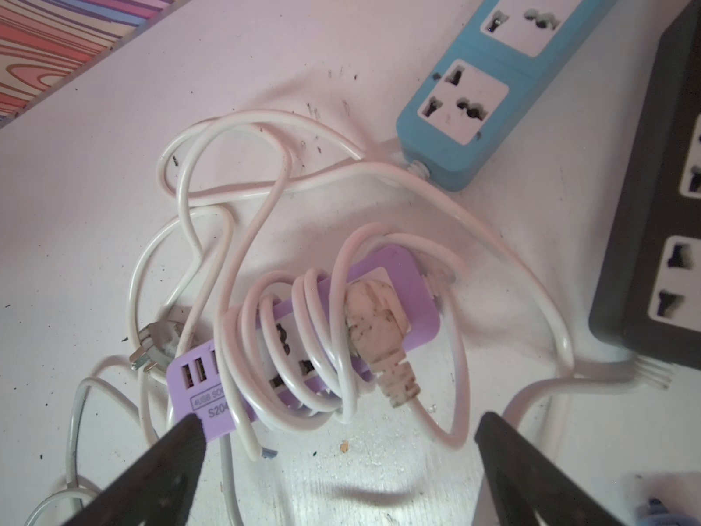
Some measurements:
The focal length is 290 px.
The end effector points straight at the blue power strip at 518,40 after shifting 4 inches to the right and 5 inches up.
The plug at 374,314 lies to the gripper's right.
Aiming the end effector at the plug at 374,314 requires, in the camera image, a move up.
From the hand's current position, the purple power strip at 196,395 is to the left.
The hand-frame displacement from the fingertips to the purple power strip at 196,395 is 3 inches to the left, 2 inches down and 2 inches forward.
